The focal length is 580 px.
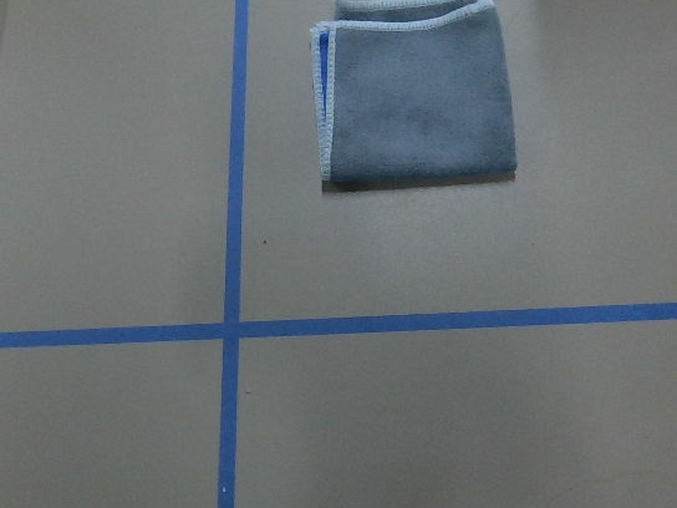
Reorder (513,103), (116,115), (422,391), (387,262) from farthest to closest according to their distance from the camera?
(116,115) > (513,103) > (387,262) > (422,391)

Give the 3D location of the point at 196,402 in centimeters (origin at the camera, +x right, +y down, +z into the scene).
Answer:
(-8.6, 9.0, 34.6)

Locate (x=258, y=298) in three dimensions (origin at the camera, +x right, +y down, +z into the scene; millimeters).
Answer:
(-50, 28, 361)

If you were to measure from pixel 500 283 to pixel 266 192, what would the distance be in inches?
6.31

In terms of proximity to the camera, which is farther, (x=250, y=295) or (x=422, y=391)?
(x=250, y=295)

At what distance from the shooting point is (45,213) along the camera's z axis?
1.284ft

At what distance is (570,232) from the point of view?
0.355 m

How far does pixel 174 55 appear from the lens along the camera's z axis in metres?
0.418

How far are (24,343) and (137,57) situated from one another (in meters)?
0.213

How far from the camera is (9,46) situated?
0.434 metres

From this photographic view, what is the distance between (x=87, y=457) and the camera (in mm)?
343

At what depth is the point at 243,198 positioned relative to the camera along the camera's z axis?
1.250ft

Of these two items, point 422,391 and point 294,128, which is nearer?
point 422,391

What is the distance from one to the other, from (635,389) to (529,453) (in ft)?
0.234

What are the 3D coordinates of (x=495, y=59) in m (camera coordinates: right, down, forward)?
(0.103, -0.127, 0.377)

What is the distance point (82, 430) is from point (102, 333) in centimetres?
5.9

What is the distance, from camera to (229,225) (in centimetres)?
37.6

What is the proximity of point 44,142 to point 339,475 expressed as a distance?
0.303 metres

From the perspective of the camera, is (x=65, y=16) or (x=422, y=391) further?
(x=65, y=16)

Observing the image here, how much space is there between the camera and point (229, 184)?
38.5 cm

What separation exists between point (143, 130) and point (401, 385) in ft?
0.809

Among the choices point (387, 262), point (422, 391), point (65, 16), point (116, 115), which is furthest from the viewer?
point (65, 16)

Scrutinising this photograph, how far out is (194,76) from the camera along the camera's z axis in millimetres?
411
